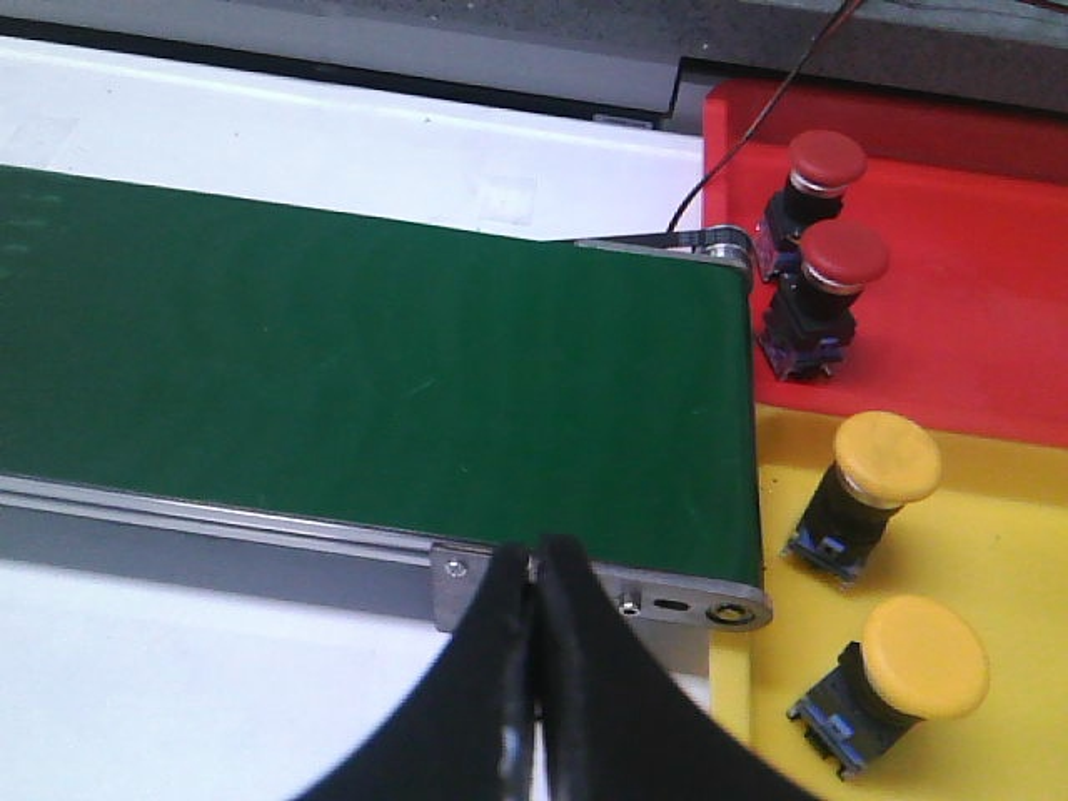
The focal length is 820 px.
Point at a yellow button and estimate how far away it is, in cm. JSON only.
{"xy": [925, 658], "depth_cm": 24.5}
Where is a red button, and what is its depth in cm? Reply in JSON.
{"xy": [828, 159], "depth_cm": 39.3}
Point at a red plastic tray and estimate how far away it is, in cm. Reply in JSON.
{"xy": [958, 349], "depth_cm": 42.6}
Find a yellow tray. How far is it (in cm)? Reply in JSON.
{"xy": [980, 546], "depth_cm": 35.5}
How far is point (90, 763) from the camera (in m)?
0.29
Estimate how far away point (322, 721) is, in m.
0.30
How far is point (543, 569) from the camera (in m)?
0.10
